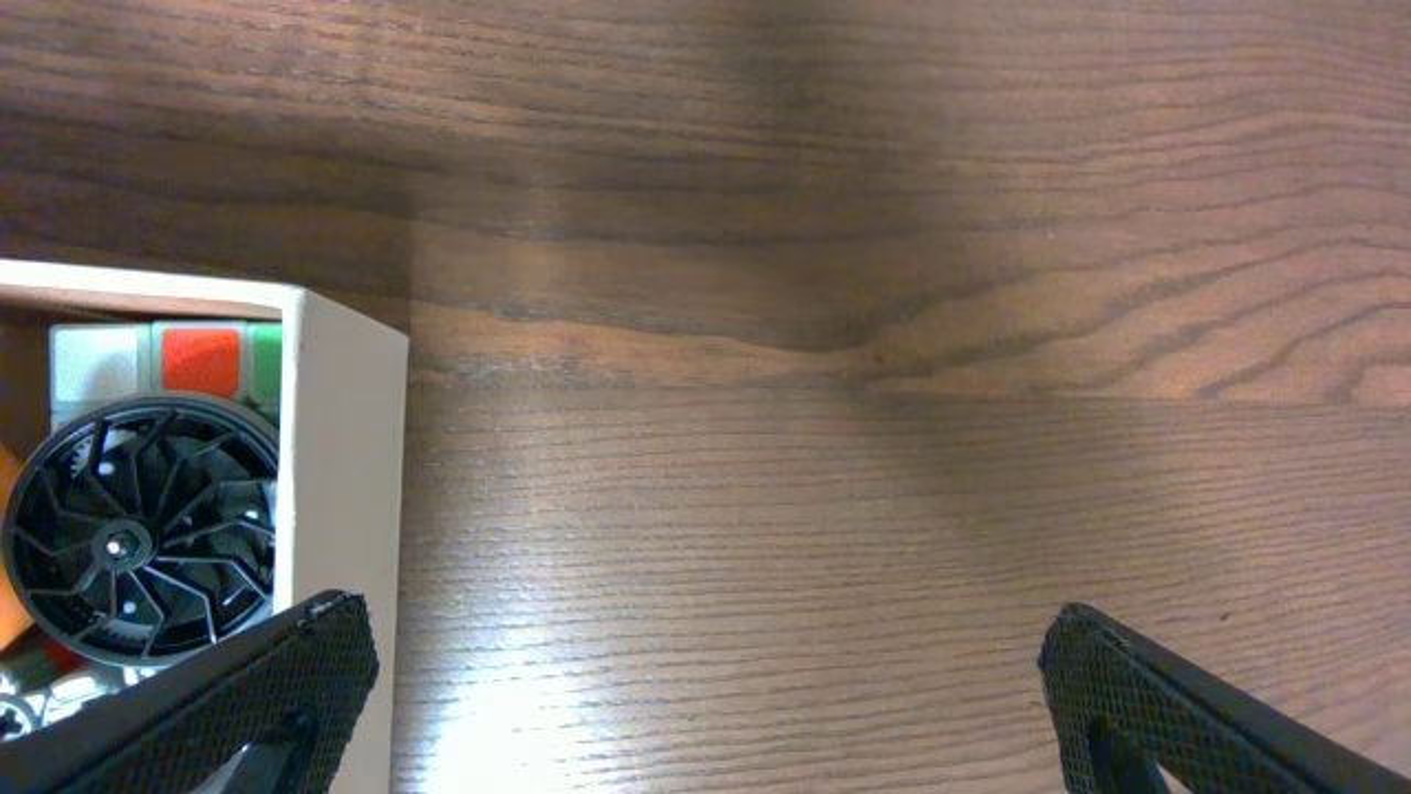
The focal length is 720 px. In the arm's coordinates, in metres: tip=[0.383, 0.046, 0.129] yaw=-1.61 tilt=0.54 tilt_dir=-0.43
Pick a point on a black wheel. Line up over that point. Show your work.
Black wheel: at (139, 519)
Spot straight below the gripper: (603, 531)
Gap right in the picture: about -0.092 m
Gap up in the picture: about 0.013 m
Picture right, in the arm's axes = (cos(yaw), sin(yaw)) = (cos(-1.61), sin(-1.61)) = (-0.039, -0.999)
Picture up, in the arm's axes = (-sin(yaw), cos(yaw)) = (0.999, -0.039)
Move = gap right * picture right + gap up * picture up = -0.092 * (-0.039, -0.999) + 0.013 * (0.999, -0.039) = (0.017, 0.091) m
Goal = tip + move = (0.383, 0.046) + (0.017, 0.091) = (0.400, 0.137) m
Length of the move = sqrt(0.017^2 + 0.091^2) = 0.093 m
Lined up already (within 0.02 m)? 0.093 >= 0.02, so no
